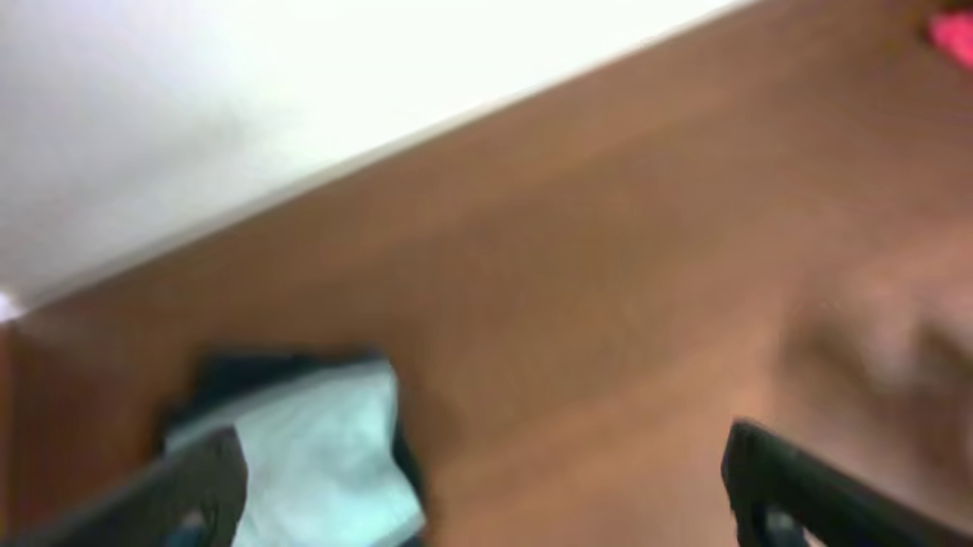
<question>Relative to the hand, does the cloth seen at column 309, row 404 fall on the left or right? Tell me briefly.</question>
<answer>left</answer>
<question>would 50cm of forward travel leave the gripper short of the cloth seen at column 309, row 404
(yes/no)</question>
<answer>no</answer>
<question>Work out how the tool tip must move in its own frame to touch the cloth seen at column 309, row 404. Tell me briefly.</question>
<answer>Move the gripper 16.5cm to the left, 23.6cm down and 28.4cm forward.</answer>
